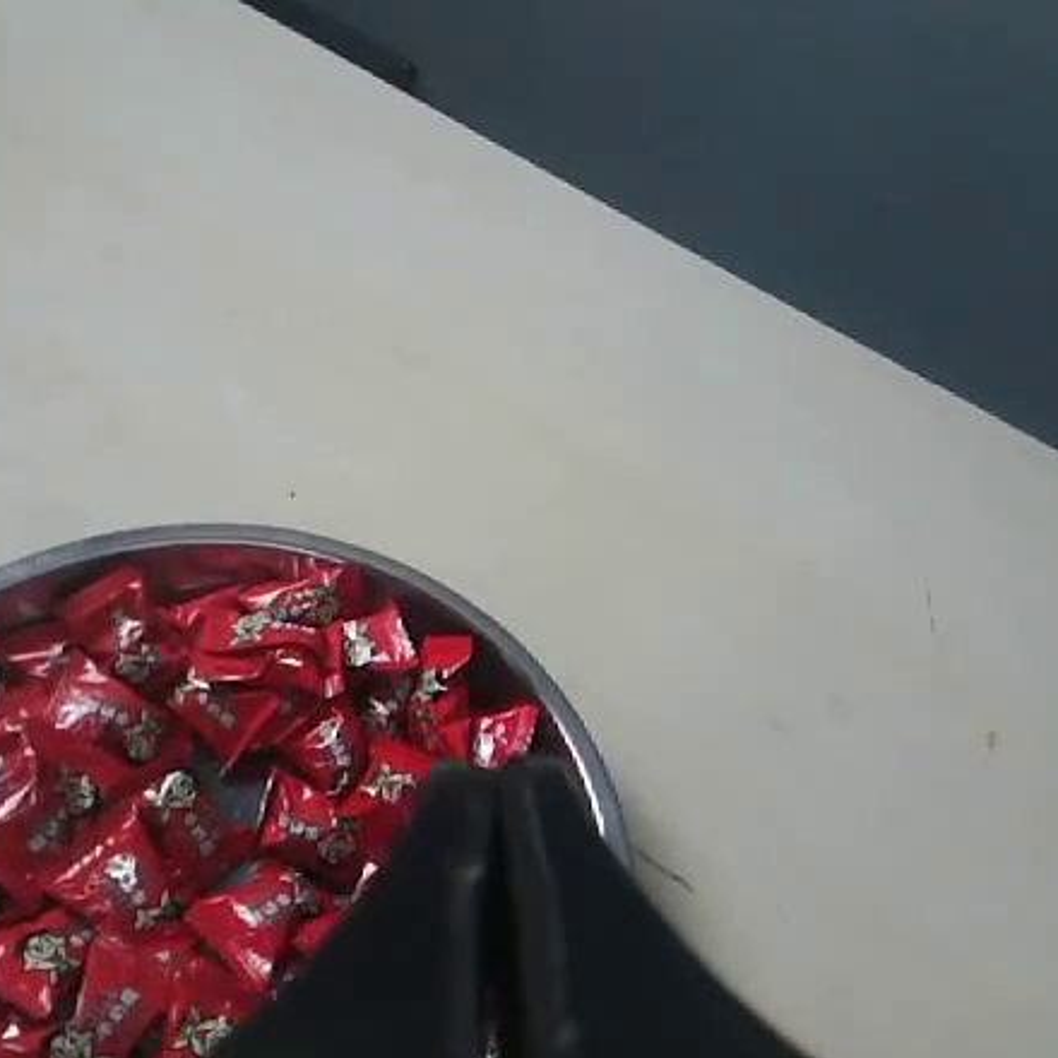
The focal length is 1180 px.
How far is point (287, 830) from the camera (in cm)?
34.8
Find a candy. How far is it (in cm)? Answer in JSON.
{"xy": [30, 963], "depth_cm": 30.3}
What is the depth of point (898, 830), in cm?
40.8
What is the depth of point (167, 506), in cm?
43.8
